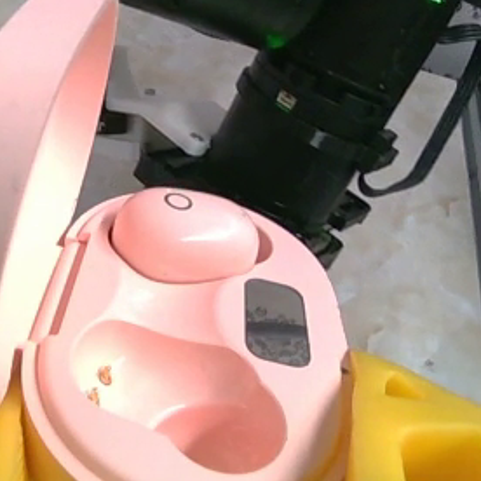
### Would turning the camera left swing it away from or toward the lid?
Toward

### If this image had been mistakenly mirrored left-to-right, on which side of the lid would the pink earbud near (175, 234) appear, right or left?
Left

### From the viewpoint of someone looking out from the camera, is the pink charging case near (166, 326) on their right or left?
Left

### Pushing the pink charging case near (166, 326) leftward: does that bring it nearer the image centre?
No

